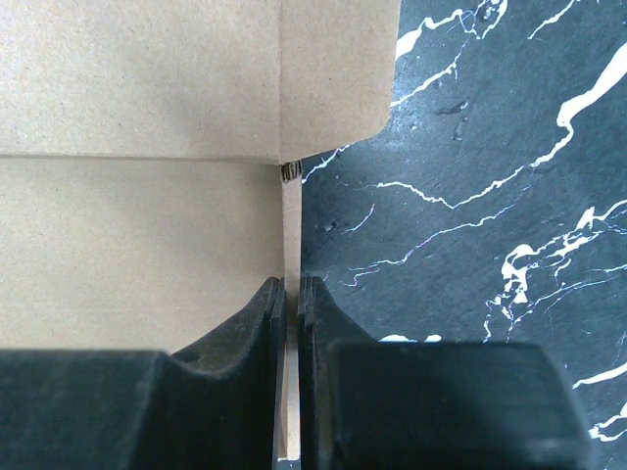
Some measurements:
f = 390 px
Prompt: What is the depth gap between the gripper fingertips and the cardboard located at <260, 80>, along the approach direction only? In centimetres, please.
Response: 0.8

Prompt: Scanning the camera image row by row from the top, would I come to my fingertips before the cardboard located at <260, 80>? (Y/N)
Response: N.

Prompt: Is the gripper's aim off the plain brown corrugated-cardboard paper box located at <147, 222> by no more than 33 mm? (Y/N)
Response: N.

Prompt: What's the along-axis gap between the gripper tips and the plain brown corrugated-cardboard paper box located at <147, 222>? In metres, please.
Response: 0.011

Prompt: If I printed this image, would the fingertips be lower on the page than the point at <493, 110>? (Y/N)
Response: Y.

